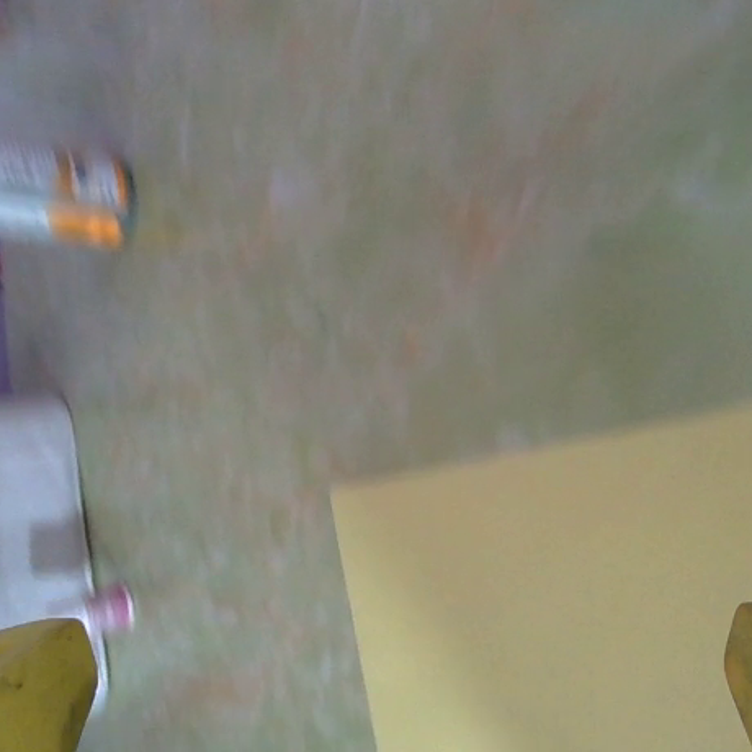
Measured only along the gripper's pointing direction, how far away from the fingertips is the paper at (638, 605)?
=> 6.7 cm.
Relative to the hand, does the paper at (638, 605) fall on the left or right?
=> Right, no doubt.
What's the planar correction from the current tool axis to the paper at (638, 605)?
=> The gripper should go 6.6 cm to the right and 5.6 cm down.
